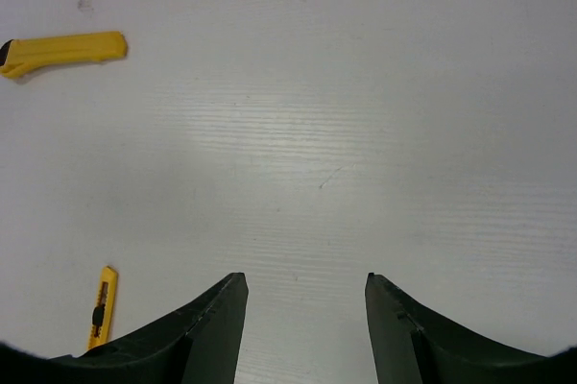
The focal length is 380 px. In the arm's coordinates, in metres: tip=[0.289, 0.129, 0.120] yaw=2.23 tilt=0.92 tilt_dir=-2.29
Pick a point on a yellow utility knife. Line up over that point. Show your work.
Yellow utility knife: pixel (22, 57)
Where the gripper would land: (348, 265)
Gap right in the image ~ -0.283 m
Gap up in the image ~ 0.180 m
Image right, in the arm's axes = (cos(yaw), sin(yaw)) = (cos(2.23), sin(2.23)) = (-0.612, 0.790)
Image up, in the arm's axes = (-sin(yaw), cos(yaw)) = (-0.790, -0.612)
Move = gap right * image right + gap up * image up = -0.283 * (-0.612, 0.790) + 0.180 * (-0.790, -0.612) = (0.031, -0.334) m
Goal = tip + move = (0.289, 0.129) + (0.031, -0.334) = (0.320, -0.205) m
Length of the move = sqrt(0.031**2 + (-0.334)**2) = 0.335 m
Lined up to begin with (within 0.02 m)? 0.335 >= 0.02, so no
